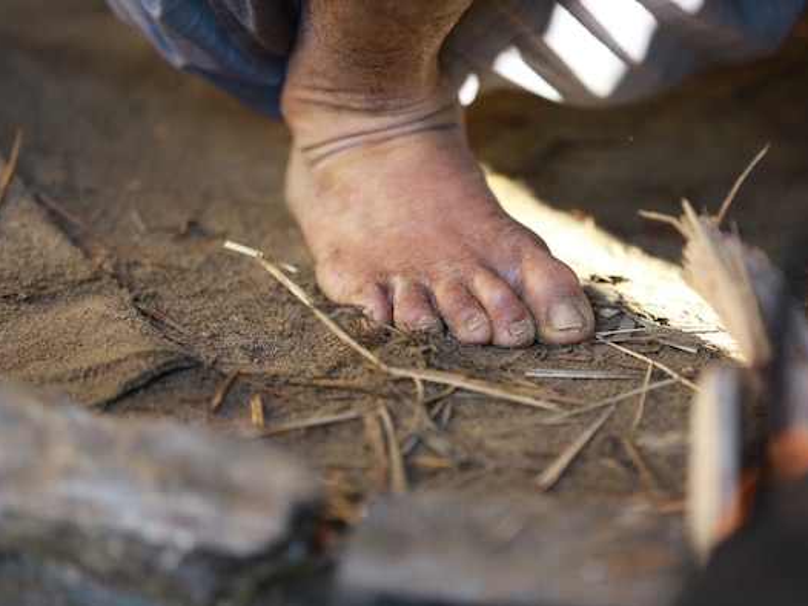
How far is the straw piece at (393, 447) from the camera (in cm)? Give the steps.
Edge pixels: (386, 405), (401, 493)
Physical span: about 2.6 cm
Span in the image = sqrt((401 - 386)^2 + (493 - 405)^2) = 89 px
Focal length: about 1720 px
Distance = focal length * physical span / span in the image = 1720 * 2.6 / 89 = 50.2 cm
